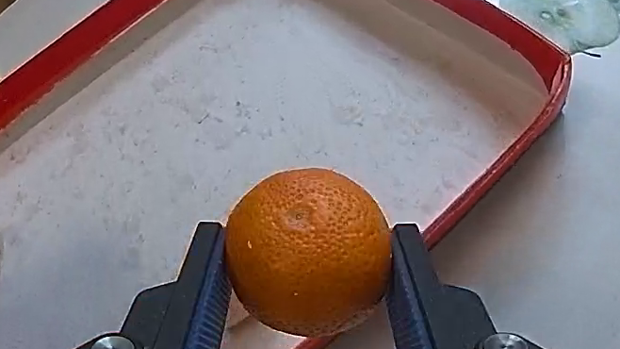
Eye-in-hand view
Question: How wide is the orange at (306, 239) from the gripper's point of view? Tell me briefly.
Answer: About 1.3 inches.

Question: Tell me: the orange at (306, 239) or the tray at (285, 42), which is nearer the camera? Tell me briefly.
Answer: The orange is nearer the lens.

